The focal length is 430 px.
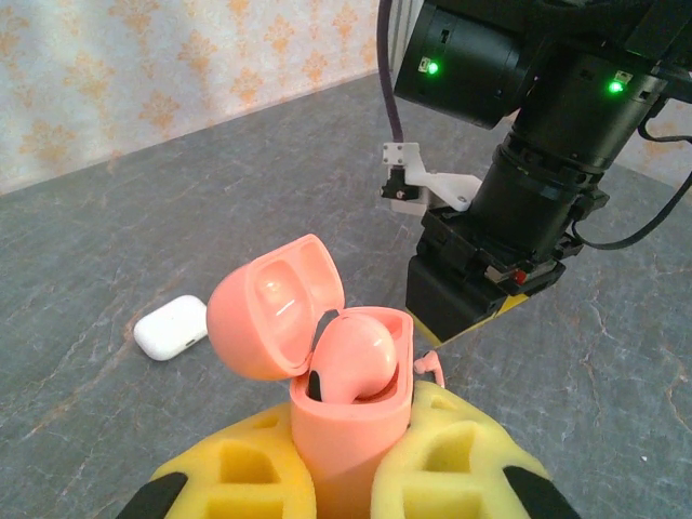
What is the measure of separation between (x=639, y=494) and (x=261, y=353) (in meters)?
0.34

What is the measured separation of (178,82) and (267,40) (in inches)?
6.15

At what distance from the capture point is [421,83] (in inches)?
8.53

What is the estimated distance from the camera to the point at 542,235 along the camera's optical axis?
0.24 metres

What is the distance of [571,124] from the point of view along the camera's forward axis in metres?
0.21

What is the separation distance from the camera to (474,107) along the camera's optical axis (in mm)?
218

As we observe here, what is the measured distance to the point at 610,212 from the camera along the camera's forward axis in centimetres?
52.7

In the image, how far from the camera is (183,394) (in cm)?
31.9

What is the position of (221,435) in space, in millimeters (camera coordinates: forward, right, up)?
(72, -20, -30)

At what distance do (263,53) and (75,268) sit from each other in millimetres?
427

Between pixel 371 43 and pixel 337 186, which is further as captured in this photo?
pixel 371 43

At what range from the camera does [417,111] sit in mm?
704

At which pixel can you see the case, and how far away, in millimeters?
(348, 437), 65 millimeters

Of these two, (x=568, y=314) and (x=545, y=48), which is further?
(x=568, y=314)

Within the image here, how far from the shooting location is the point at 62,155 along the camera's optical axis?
1.695 feet

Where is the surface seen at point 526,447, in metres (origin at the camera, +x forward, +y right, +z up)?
(0.305, 0.134, -0.135)

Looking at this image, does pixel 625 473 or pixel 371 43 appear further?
pixel 371 43

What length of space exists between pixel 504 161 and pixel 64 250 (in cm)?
41.5
